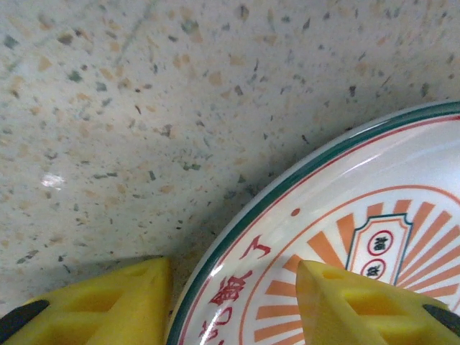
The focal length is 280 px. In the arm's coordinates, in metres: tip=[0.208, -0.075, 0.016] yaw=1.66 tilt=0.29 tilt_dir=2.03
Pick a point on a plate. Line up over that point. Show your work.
Plate: pixel (368, 206)
Where the gripper would land: (233, 274)
Offset right in the picture ≈ 0.047 m
Offset up in the picture ≈ 0.020 m
Picture right, in the arm's axes = (cos(yaw), sin(yaw)) = (cos(1.66), sin(1.66)) = (-0.089, 0.996)
Picture up, in the arm's axes = (-sin(yaw), cos(yaw)) = (-0.996, -0.089)
Move = offset right · picture right + offset up · picture up = 0.047 · (-0.089, 0.996) + 0.020 · (-0.996, -0.089) = (-0.024, 0.045) m
Goal = tip + move = (0.208, -0.075) + (-0.024, 0.045) = (0.184, -0.030) m
Distance to move = √((-0.024)² + 0.045²) = 0.051 m
Lined up already (within 0.02 m)? 0.051 ≥ 0.02, so no
